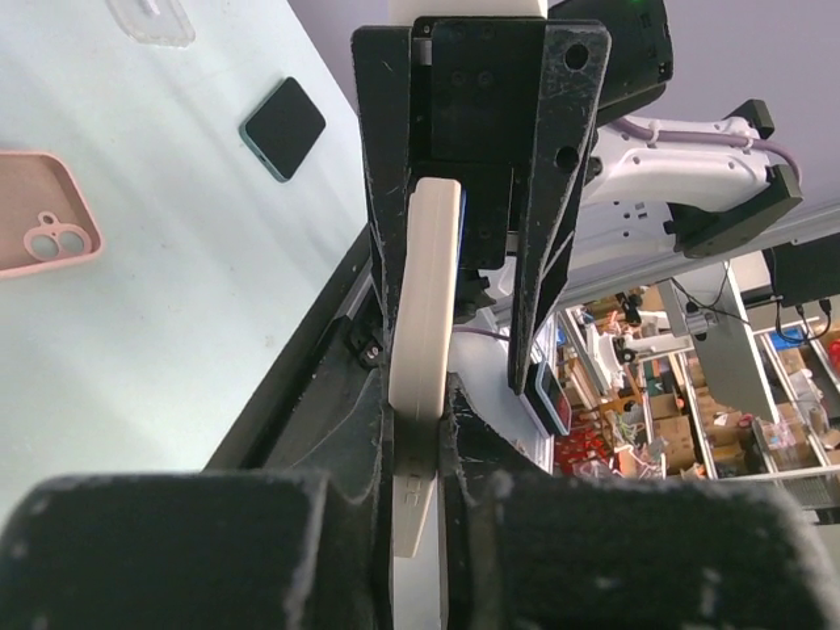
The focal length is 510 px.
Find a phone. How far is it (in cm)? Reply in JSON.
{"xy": [284, 127], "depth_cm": 57.1}
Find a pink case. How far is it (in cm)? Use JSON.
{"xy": [47, 226], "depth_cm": 32.7}
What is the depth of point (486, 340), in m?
0.910
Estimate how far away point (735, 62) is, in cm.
65.7
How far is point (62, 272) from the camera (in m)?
0.328
